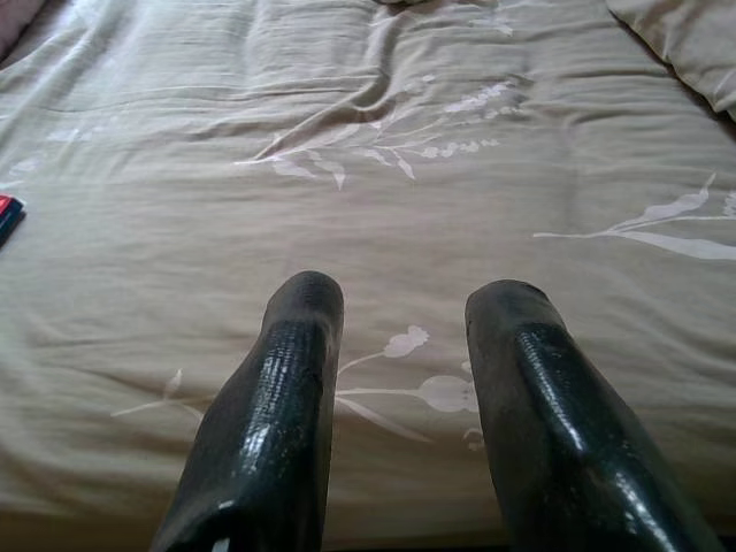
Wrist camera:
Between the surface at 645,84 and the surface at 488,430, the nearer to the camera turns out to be the surface at 488,430.
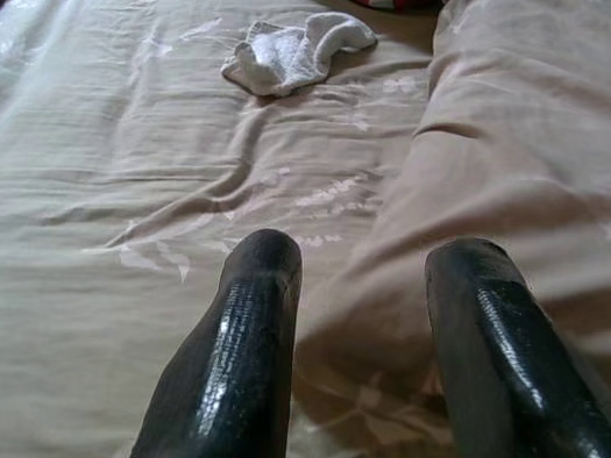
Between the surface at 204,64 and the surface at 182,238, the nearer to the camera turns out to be the surface at 182,238.
